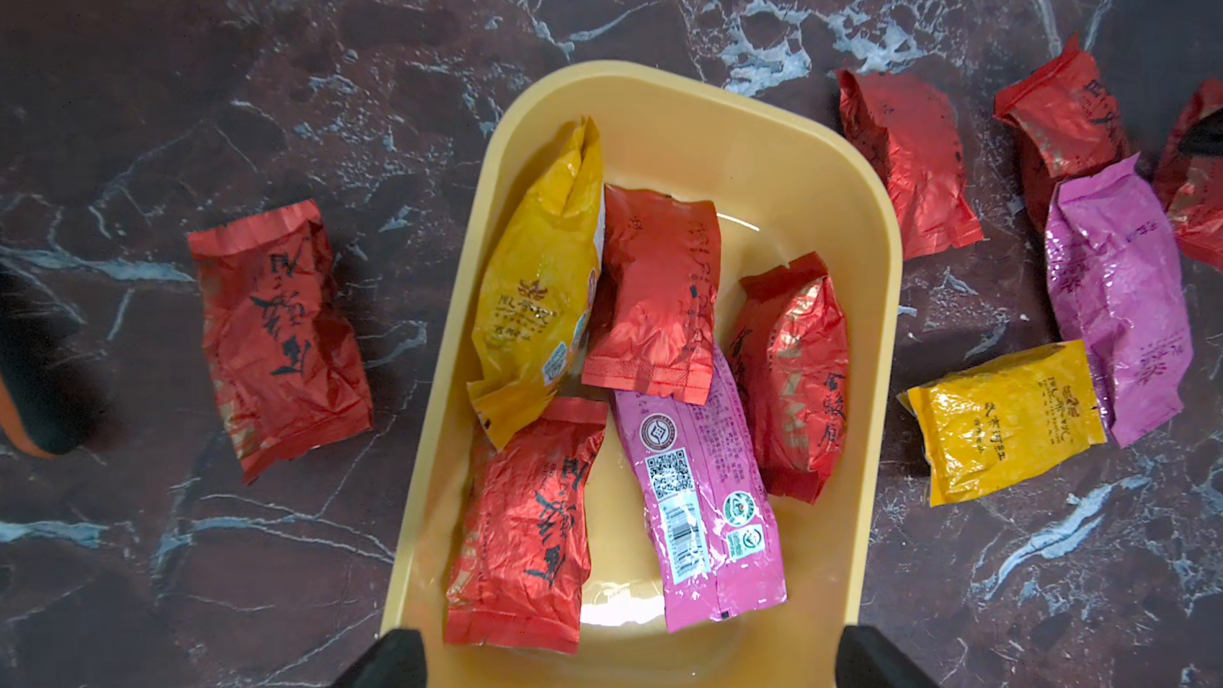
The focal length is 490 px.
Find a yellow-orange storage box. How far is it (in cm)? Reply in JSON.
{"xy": [866, 422], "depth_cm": 18.8}
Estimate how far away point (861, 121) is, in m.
0.248
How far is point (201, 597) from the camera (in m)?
0.203
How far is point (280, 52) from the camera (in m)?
0.222
